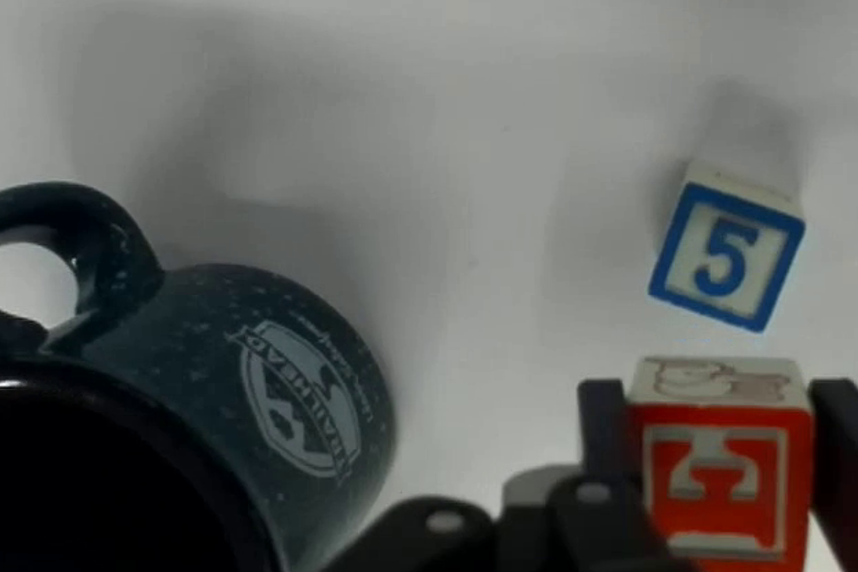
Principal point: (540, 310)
Relative to the camera, where is the dark glossy mug? Axes are x right, y down, z forward; units are metres.

[-0.094, 0.035, 0.228]

